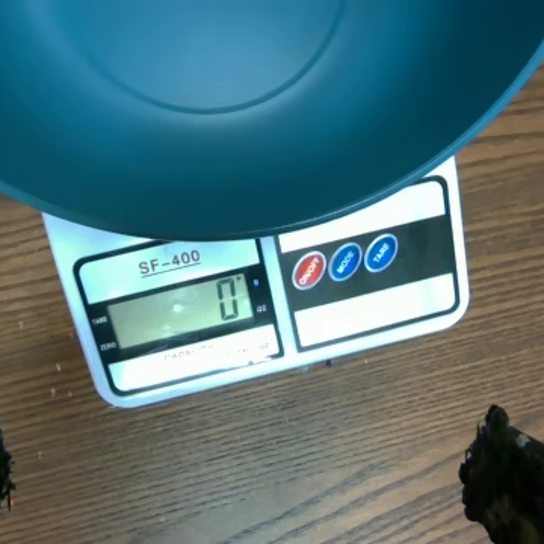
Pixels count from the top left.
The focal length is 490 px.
The blue bowl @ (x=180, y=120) — how much sideways and how much up or down to line up? Use a full sentence. Answer: The in-plane displacement between the gripper axis and the blue bowl amounts to 0.023 m left and 0.045 m up.
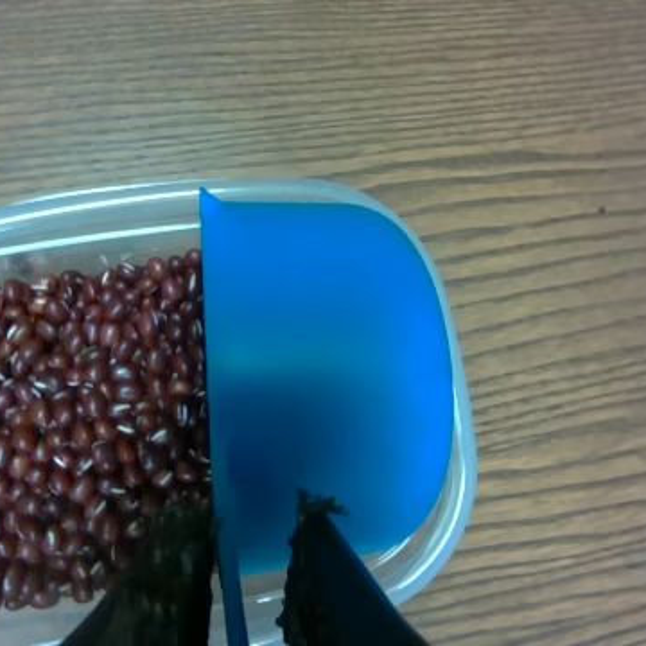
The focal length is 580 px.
The blue scoop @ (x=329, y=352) — how much sideways and how much up or down to line up? Use a full sentence. Answer: The in-plane displacement between the gripper axis and the blue scoop amounts to 0.013 m right and 0.022 m up.
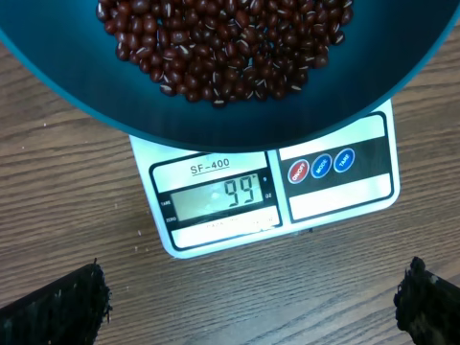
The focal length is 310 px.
The blue bowl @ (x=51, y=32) — how much sideways and how much up or down to line up? Use a full sentence. Answer: The in-plane displacement between the gripper axis and the blue bowl amounts to 0.075 m left and 0.069 m up.
